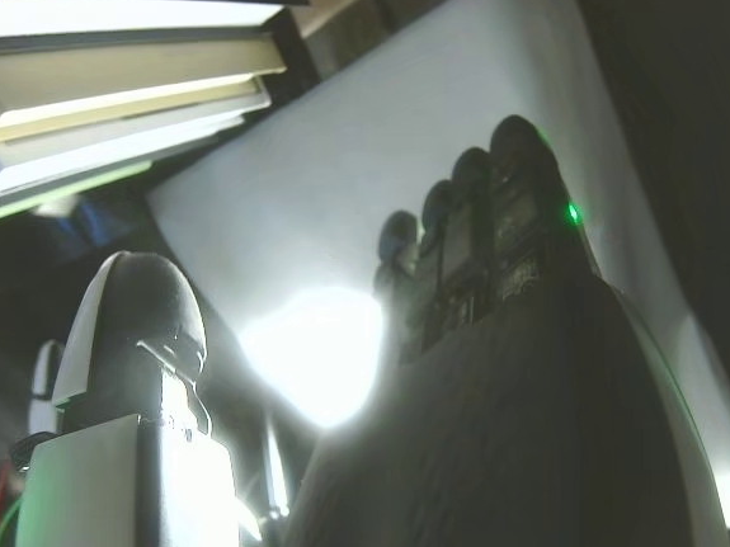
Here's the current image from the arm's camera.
What distance is point (255,128) from the camera at (centimetres)? Reply in plain English. Roughly 44cm.
What distance is point (693,334) from the camera at (centimetres)? Reply in plain English. Roughly 52cm.
What distance is point (351,76) from the camera at (centimetres)? Reply in plain English. Roughly 36cm.
What distance is point (159,226) from the camera at (centimetres)? Reply in plain English. Roughly 60cm.
What distance is point (257,142) from the camera at (centimetres)? Reply in plain English. Roughly 45cm.
What distance is point (396,140) from the camera at (centimetres)? Reply in plain English. Roughly 37cm.
Work out how far point (255,128) is from point (693,334). I need it in centimetres. Reply in plain English. roughly 60cm
